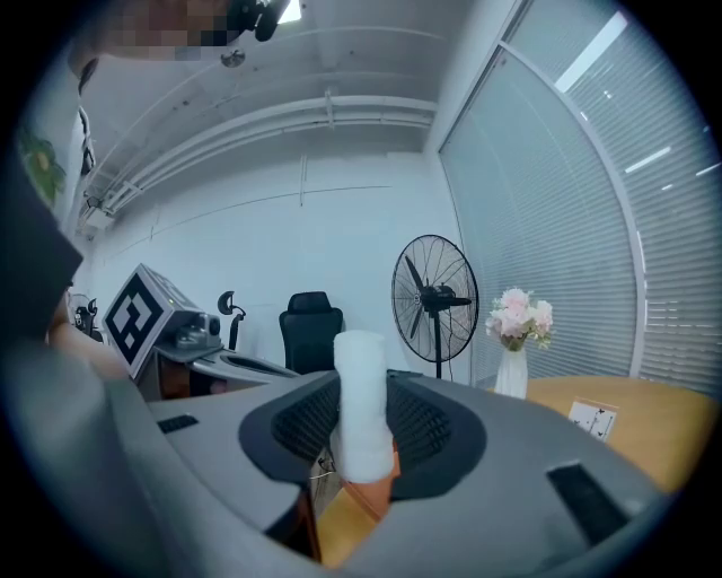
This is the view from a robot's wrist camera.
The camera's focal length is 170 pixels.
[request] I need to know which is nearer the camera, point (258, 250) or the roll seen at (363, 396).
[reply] The roll seen at (363, 396) sits closer.
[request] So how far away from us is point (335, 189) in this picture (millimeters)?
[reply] Roughly 1555 millimeters.
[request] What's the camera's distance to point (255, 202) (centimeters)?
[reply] 152.3 centimeters.
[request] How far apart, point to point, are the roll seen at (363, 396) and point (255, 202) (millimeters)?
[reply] roughly 2054 millimeters
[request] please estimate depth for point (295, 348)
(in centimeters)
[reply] The depth is 126.0 centimeters.
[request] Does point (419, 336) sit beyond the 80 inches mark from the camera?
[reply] No.
